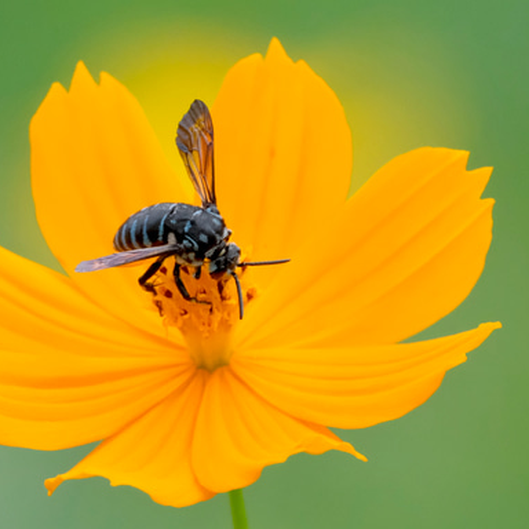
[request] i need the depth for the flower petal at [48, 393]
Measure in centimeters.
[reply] 14.2 centimeters
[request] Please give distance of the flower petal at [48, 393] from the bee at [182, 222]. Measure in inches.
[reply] 0.8 inches
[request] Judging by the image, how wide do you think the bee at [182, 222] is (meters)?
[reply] 0.014 meters
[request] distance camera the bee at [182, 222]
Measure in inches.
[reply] 5.6 inches
